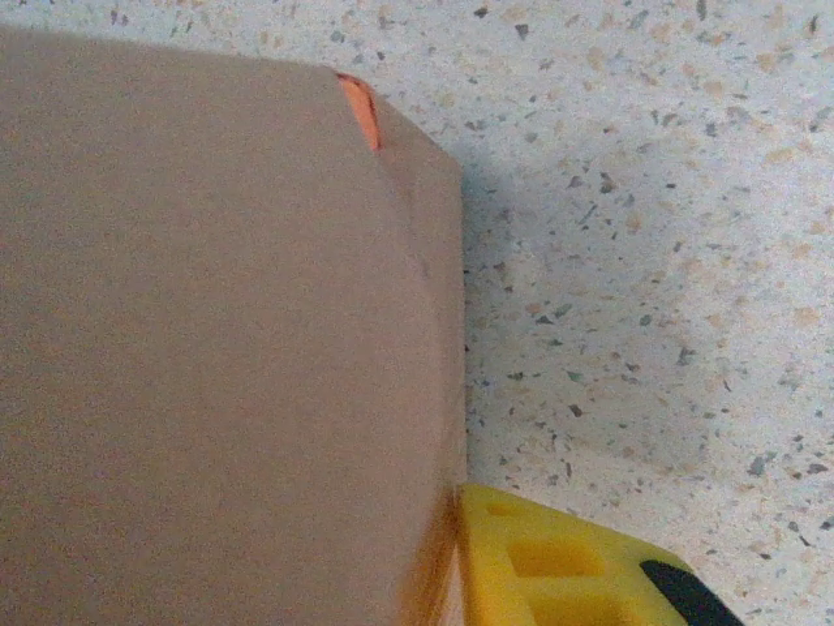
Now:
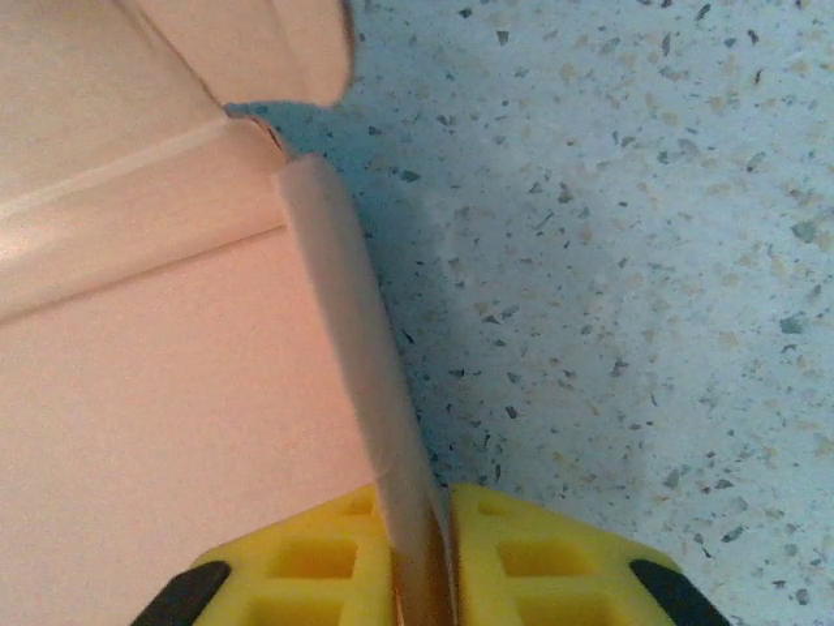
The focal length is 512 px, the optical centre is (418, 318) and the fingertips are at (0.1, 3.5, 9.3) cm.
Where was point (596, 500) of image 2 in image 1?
[674, 492]
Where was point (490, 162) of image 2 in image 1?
[524, 161]
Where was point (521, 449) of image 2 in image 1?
[590, 446]
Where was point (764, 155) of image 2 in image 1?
[829, 110]
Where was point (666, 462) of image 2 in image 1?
[748, 449]
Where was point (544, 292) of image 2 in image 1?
[596, 287]
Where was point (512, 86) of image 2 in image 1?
[539, 80]
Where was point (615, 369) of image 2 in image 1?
[681, 358]
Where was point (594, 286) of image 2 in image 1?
[649, 275]
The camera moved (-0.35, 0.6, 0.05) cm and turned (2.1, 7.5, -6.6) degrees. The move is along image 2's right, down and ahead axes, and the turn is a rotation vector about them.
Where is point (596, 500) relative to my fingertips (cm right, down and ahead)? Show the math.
Match in image 1: (674, 492)
Lens distortion: small
Without the rotation = (674, 492) rotated by (-2.1, -7.5, 6.6) degrees = (577, 527)
Parallax in y = 527 - 500 = 27 px
Pixels from centre = 527 - 318 = 209 px
Depth = (focal length · move down - pixels from centre · move ahead) / parallax = (512 · 0.6 - 209 · 0.05) / 27 = (307.2 - 10.45) / 27 = 296.75 / 27 = 11.0 cm
Right of the camera = (x - centre x) · depth / focal length = (596 - 418) · 11.0 / 512 = 3.8 cm
Down from the camera = (y - centre y) · depth / focal length = (500 - 318) · 11.0 / 512 = 3.9 cm
From the fingertips = (right, down, depth) - fingertips = (3.8, 3.9, 11.0) - (0.1, 3.5, 9.3) = (3.7, 0.4, 1.7) cm
Would the fingertips close on that exact spot? maybe
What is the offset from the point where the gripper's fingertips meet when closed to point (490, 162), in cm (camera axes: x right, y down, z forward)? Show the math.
Match in image 1: (524, 161)
Lens distortion: small
Without the rotation = (524, 161) rotated by (-2.1, -7.5, 6.6) degrees = (471, 193)
Parallax in y = 193 - 162 = 31 px
Pixels from centre = 193 - 318 = -125 px
Depth = (focal length · move down - pixels from centre · move ahead) / parallax = (512 · 0.6 - (-125) · 0.05) / 31 = (307.2 - (-6.25)) / 31 = 313.45 / 31 = 10.1 cm
Right of the camera = (x - centre x) · depth / focal length = (490 - 418) · 10.1 / 512 = 1.4 cm
Down from the camera = (y - centre y) · depth / focal length = (162 - 318) · 10.1 / 512 = -3.1 cm
From the fingertips = (right, down, depth) - fingertips = (1.4, -3.1, 10.1) - (0.1, 3.5, 9.3) = (1.3, -6.6, 0.8) cm
Would the fingertips close on that exact spot? no
